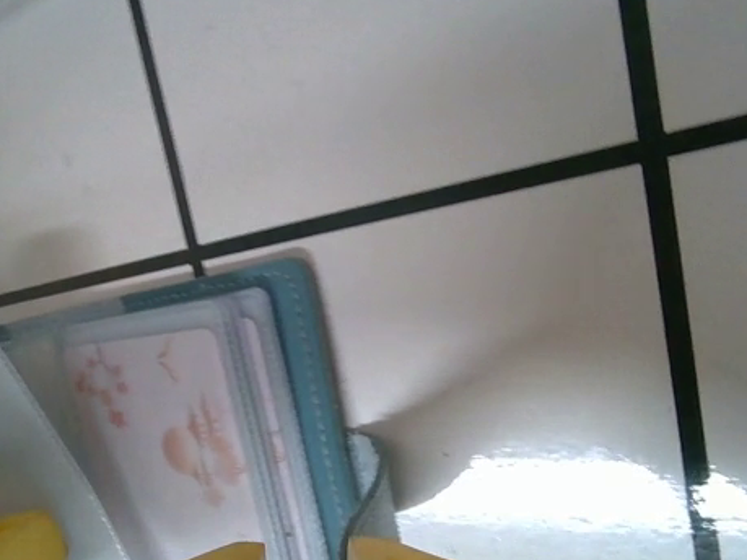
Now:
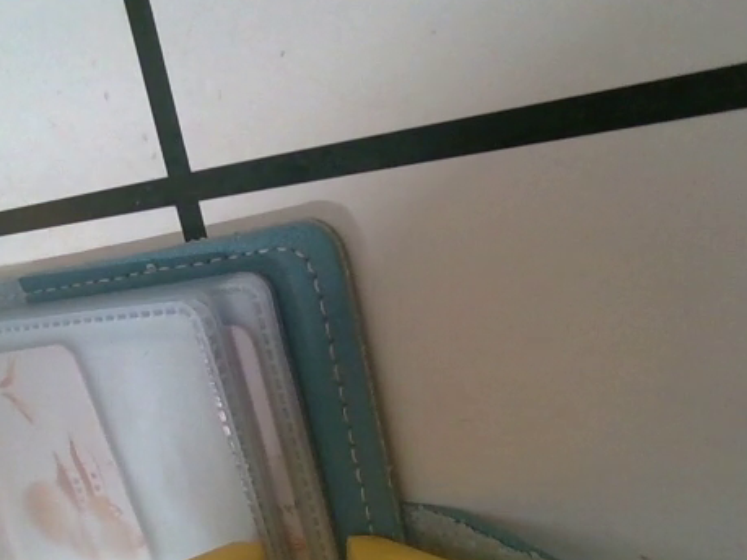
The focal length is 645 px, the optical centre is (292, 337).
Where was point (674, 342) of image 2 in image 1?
[442, 322]
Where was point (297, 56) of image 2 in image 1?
[251, 183]
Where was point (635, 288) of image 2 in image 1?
[420, 295]
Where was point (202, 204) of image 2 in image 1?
[207, 261]
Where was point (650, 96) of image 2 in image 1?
[410, 199]
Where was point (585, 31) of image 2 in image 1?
[379, 169]
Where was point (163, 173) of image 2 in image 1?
[185, 246]
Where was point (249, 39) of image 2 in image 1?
[228, 175]
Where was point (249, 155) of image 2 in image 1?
[230, 234]
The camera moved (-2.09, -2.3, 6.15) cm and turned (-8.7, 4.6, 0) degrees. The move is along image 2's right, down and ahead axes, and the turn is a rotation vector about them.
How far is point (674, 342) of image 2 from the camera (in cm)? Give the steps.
Match in image 1: (442, 322)
Lens distortion: small
With the camera's turn undone = (442, 322) rotated by (8.7, -4.6, 0) degrees = (390, 224)
Disparity in x = 390 - 674 = -284 px
Pixels from centre = 390 - 292 = 98 px
Depth = (focal length · move right - pixels from centre · move ahead) / disparity = (645 · (-2.09) - 98 · 6.15) / (-284) = (-1348.05 - 602.7) / (-284) = -1950.75 / (-284) = 6.9 cm
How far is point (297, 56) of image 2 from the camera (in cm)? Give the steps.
Match in image 1: (251, 183)
Lens distortion: small
With the camera's turn undone = (251, 183) rotated by (8.7, -4.6, 0) degrees = (195, 73)
Disparity in x = 195 - 297 = -102 px
Pixels from centre = 195 - 292 = -97 px
Depth = (focal length · move right - pixels from centre · move ahead) / disparity = (645 · (-2.09) - (-97) · 6.15) / (-102) = (-1348.05 - (-596.55)) / (-102) = -751.5 / (-102) = 7.4 cm
